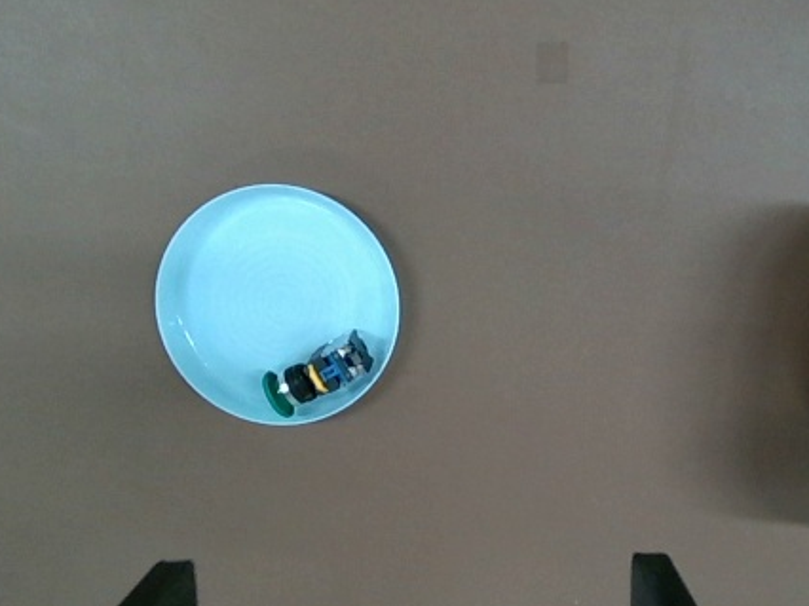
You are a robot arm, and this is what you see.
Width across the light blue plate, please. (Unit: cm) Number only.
18.5
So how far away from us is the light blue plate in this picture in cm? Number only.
56.6
